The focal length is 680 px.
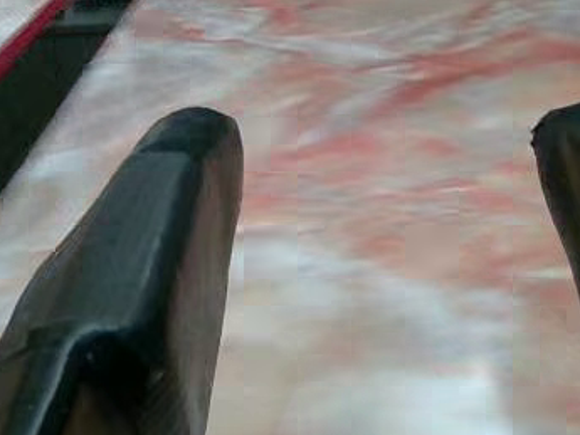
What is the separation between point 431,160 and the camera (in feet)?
1.240

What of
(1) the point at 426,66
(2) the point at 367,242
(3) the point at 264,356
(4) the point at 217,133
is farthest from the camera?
(1) the point at 426,66

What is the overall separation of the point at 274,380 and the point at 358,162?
16.1cm

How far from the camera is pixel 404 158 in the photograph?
1.251 ft

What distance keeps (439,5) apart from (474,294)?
40.3 centimetres

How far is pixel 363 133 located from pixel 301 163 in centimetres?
5.1

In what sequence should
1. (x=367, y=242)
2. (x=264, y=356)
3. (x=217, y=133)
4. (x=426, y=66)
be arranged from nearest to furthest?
(x=217, y=133)
(x=264, y=356)
(x=367, y=242)
(x=426, y=66)

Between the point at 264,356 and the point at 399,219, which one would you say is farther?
the point at 399,219

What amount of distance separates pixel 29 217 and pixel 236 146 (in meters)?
0.287

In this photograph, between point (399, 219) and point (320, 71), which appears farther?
point (320, 71)

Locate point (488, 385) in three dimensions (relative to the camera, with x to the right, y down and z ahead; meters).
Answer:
(0.071, 0.060, 0.249)

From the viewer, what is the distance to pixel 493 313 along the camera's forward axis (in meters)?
0.278

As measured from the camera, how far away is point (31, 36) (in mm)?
669

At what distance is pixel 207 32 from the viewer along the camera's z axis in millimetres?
574

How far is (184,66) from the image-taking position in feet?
1.689

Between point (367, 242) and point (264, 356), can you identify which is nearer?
point (264, 356)

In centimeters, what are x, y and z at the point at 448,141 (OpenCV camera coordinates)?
(9.3, -4.5, 39.4)

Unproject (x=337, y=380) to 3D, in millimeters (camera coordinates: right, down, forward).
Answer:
(17, 59, 255)

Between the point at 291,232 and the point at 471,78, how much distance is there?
216mm

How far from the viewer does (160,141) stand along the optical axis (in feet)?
0.269

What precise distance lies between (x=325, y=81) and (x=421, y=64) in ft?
0.250

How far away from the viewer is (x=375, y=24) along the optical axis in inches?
22.54

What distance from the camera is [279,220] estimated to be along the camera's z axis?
0.339 meters
